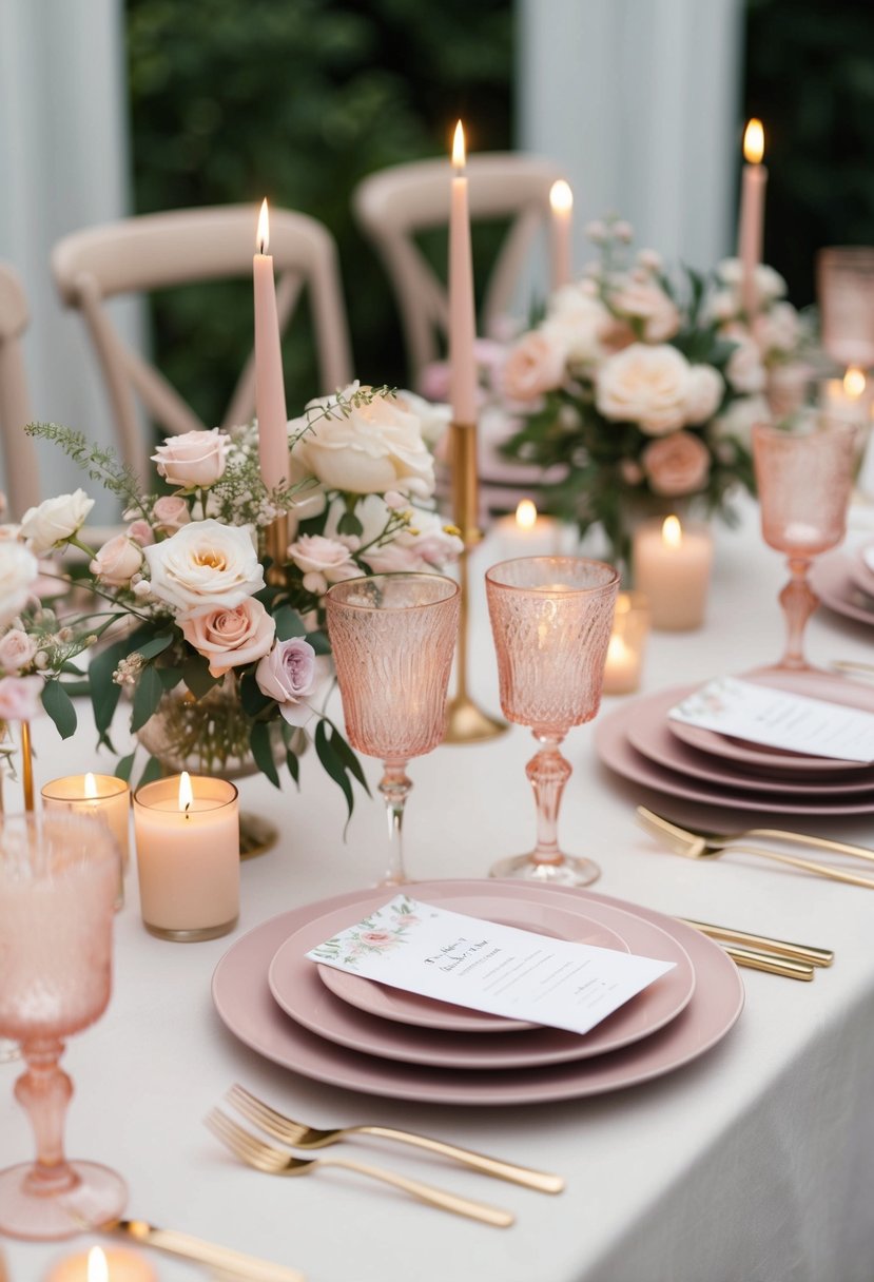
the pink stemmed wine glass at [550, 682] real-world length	18cm
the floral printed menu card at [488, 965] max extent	18cm
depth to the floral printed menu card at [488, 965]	131cm
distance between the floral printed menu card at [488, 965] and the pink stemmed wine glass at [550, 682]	19cm
